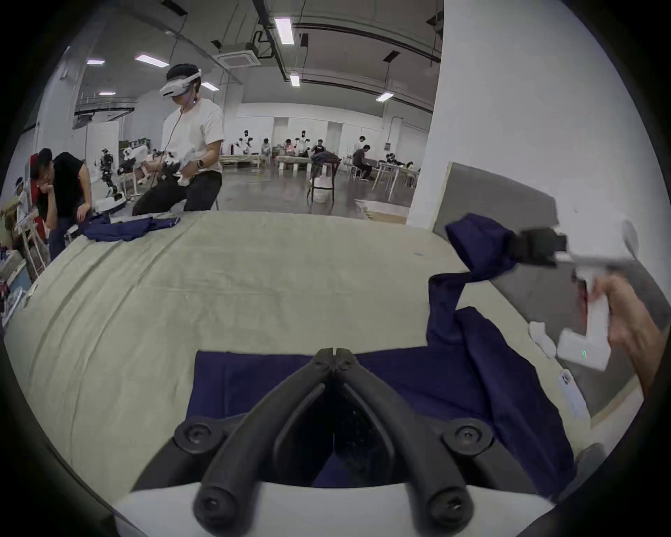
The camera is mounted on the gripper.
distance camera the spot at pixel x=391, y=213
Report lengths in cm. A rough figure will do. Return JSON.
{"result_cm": 294}

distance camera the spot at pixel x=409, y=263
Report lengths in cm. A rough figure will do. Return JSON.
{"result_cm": 60}

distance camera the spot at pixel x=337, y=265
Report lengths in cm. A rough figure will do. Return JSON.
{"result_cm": 52}

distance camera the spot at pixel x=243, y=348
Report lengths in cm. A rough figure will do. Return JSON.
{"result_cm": 27}

